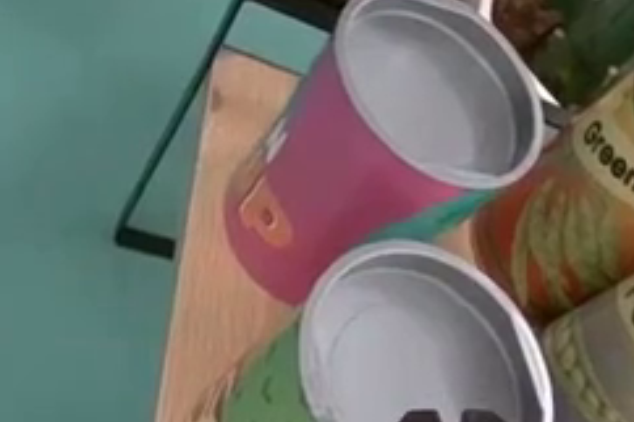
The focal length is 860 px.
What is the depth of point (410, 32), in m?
0.235
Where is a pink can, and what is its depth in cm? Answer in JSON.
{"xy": [349, 145], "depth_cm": 21.4}
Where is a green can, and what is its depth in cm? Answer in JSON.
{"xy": [336, 412], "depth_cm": 17.3}
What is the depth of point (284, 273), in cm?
26.2
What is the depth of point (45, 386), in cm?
37.1
